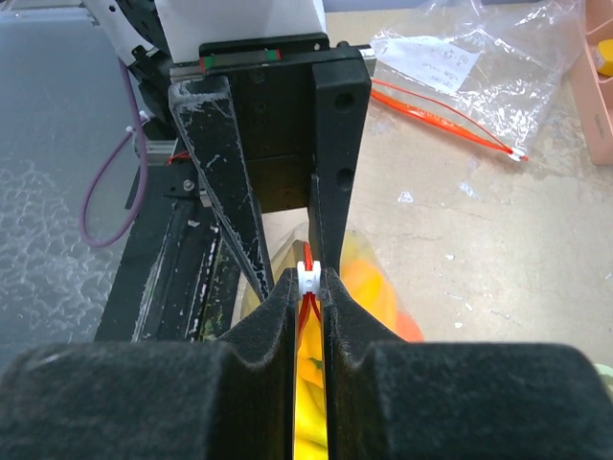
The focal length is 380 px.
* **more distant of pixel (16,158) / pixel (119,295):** Pixel (16,158)
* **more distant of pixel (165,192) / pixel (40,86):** Pixel (40,86)
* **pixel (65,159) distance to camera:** 515mm
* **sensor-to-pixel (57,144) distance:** 529mm
